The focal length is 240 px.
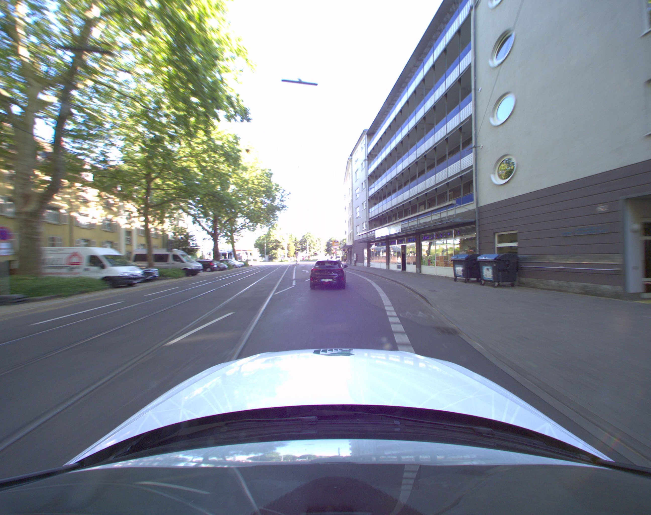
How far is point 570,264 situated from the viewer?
8.54 metres

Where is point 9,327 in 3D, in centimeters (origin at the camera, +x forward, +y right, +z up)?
(613, -806, -176)

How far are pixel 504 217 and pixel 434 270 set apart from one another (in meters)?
6.51

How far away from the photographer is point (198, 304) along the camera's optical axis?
8392mm

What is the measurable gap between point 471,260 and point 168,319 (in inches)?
499

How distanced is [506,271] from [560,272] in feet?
5.54

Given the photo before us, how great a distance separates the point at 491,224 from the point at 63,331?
617 inches

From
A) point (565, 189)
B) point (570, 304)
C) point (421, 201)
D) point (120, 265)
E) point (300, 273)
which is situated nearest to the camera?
point (570, 304)

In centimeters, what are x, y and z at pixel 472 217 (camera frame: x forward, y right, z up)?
(1319, 772, 207)

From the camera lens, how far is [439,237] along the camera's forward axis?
63.5ft

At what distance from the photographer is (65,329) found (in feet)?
18.3

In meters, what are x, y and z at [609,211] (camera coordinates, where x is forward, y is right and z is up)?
(7.47, 8.56, 1.36)

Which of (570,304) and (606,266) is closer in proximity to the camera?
(570,304)

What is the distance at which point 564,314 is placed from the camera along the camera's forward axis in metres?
5.90

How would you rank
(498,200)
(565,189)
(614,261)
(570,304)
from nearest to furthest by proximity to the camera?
(570,304) → (614,261) → (565,189) → (498,200)

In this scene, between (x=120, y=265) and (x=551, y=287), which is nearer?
(x=551, y=287)

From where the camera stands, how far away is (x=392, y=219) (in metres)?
24.2

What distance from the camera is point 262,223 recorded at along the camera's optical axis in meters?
49.4

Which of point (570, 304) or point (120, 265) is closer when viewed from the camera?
point (570, 304)

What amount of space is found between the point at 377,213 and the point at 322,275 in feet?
62.9

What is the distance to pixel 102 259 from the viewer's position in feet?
48.4

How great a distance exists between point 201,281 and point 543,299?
18900mm

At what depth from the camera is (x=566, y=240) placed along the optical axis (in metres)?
8.66
